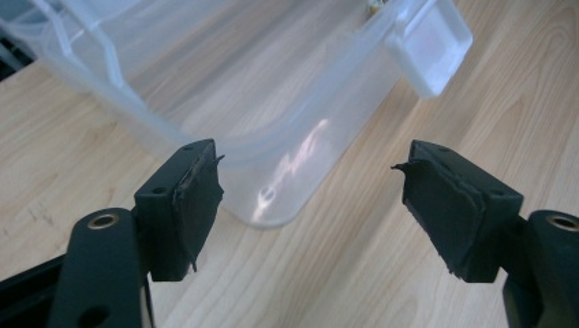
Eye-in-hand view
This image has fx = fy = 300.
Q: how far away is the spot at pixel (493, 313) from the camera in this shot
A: 16 centimetres
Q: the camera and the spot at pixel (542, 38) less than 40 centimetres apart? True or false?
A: true
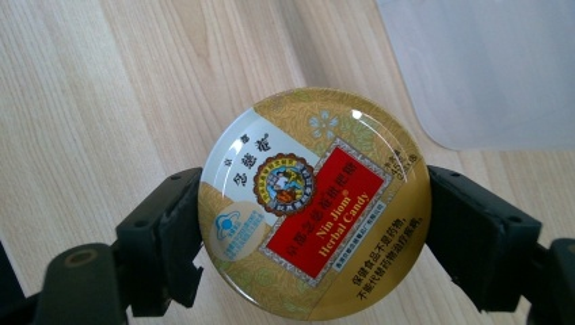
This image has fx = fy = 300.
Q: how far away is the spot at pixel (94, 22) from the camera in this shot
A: 14 centimetres
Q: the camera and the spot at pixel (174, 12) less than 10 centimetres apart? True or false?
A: false
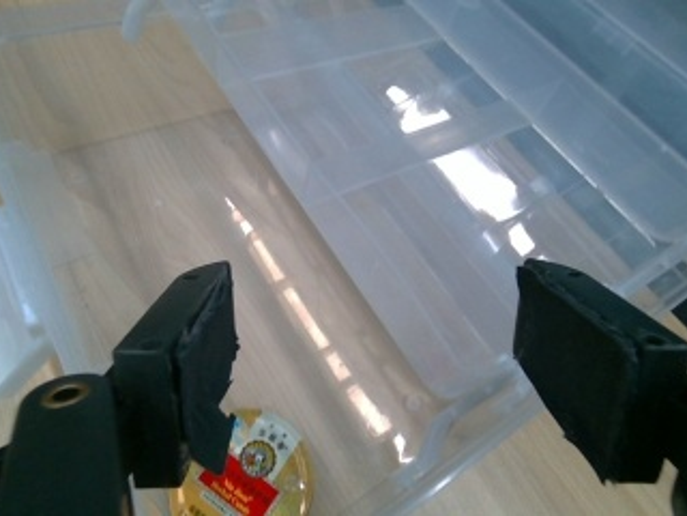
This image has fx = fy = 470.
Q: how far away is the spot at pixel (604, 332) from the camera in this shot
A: 7 centimetres
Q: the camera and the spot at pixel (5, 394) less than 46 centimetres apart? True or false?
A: true
